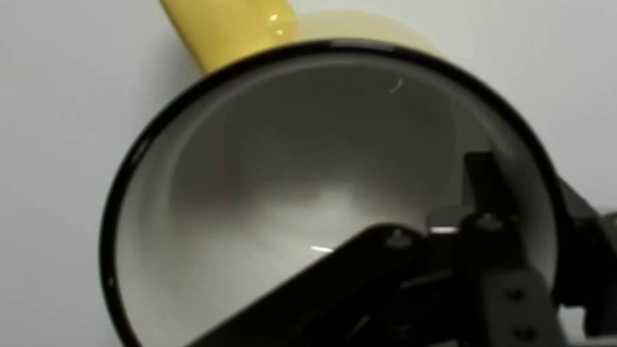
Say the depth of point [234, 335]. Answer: 100 mm
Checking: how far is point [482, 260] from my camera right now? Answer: 110 mm
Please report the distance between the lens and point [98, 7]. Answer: 203 mm
